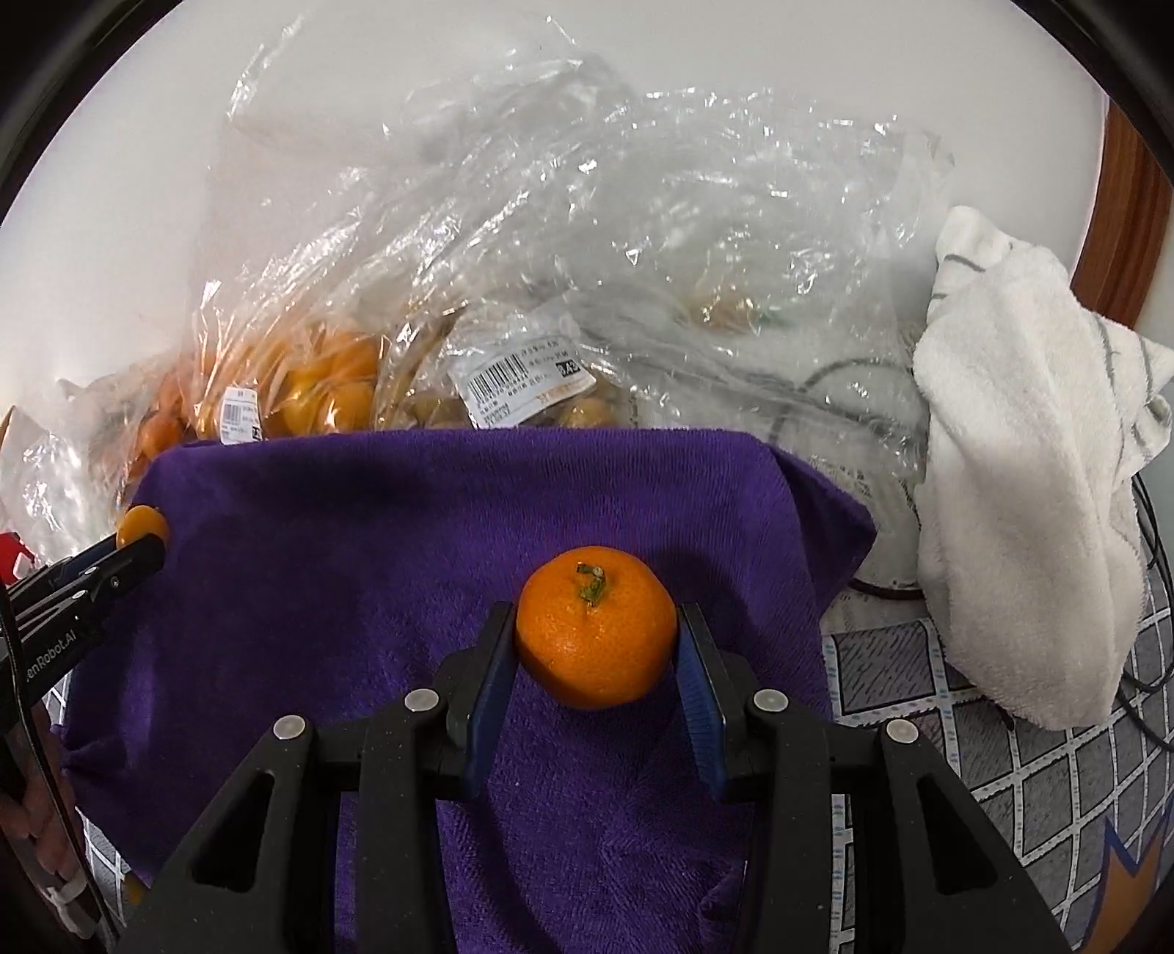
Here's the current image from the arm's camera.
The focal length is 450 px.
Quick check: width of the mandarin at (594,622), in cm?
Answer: 3.9 cm.
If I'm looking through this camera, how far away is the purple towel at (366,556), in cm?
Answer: 16.4 cm.
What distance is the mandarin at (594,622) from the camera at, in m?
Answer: 0.100 m.
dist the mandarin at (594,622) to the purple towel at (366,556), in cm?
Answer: 11.2 cm.
